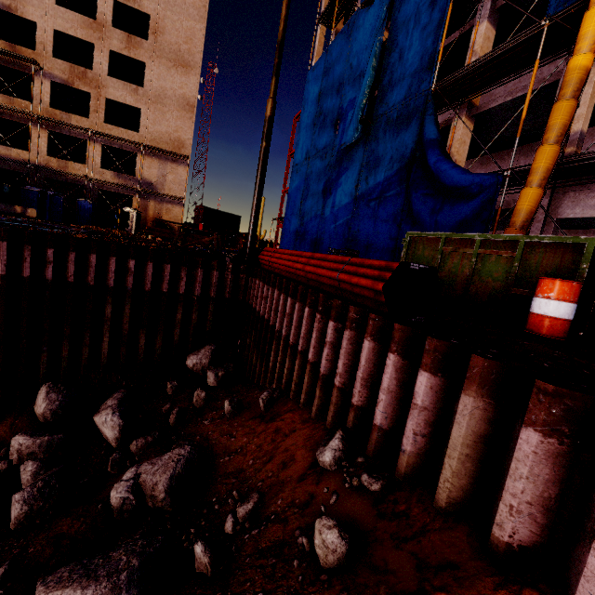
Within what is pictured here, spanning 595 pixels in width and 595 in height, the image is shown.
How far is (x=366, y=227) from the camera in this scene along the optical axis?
1479 centimetres

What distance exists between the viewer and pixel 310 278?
20.4 ft

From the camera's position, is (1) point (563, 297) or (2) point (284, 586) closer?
(2) point (284, 586)

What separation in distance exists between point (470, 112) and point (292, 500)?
15196 millimetres

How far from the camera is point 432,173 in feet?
35.3

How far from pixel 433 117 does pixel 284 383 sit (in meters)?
11.3

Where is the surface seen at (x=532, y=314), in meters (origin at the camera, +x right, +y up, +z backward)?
(3.83, -0.28, -4.85)

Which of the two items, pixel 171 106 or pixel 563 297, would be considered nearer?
pixel 563 297

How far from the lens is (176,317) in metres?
9.81

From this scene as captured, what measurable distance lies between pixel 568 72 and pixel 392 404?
8.65 meters

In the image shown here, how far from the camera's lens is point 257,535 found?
3.60 metres

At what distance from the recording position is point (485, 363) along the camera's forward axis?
8.02ft

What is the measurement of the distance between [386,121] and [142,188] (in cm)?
2301

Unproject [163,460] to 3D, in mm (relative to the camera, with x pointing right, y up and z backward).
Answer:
(-2281, -2770, -5051)

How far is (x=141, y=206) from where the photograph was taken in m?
29.4

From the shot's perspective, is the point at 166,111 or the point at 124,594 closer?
the point at 124,594

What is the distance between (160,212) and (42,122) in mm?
11283

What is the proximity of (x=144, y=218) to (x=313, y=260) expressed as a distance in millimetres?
29079

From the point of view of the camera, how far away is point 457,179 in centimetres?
961

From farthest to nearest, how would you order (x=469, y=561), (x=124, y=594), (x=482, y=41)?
(x=482, y=41), (x=124, y=594), (x=469, y=561)

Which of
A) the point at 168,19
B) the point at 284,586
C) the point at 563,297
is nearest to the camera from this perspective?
the point at 284,586

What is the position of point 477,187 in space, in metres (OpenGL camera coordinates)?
(5.59, 3.42, -9.24)

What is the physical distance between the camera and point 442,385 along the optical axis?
2.90 metres
